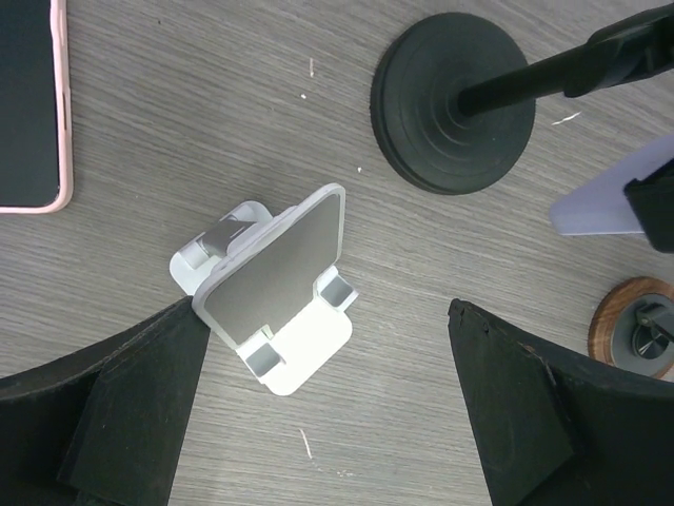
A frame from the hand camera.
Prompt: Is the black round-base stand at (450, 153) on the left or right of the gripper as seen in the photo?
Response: right

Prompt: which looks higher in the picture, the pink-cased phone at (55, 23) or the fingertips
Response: the pink-cased phone at (55, 23)

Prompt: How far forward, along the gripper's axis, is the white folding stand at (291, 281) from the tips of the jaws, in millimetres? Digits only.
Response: 21

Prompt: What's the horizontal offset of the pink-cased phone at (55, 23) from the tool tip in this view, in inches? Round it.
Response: 5 left

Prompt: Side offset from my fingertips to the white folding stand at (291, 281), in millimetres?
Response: 16 left

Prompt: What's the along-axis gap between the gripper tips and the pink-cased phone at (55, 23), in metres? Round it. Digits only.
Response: 0.14

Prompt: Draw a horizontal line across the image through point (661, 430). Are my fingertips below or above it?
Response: above

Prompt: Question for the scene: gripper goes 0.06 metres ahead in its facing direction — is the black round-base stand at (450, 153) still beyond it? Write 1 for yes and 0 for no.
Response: 1

